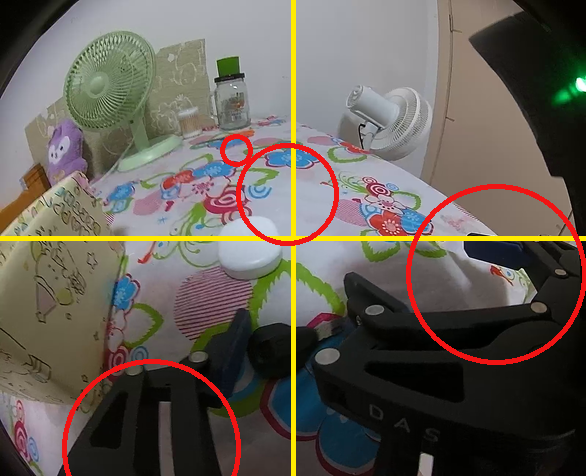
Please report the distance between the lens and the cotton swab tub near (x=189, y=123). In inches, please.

About 17.5 inches from the camera.

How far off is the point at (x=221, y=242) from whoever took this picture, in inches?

6.1 inches from the camera.

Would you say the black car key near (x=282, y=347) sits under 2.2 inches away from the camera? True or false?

False

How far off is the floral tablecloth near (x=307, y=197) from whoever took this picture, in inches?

About 8.7 inches from the camera.

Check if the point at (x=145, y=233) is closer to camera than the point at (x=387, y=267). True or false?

False

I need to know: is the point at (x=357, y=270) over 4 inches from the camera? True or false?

True

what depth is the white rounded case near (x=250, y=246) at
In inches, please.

About 5.9 inches.

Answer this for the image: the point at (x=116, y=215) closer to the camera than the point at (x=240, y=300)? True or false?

False

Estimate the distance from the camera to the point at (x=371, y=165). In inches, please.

The camera is 10.9 inches from the point at (x=371, y=165).

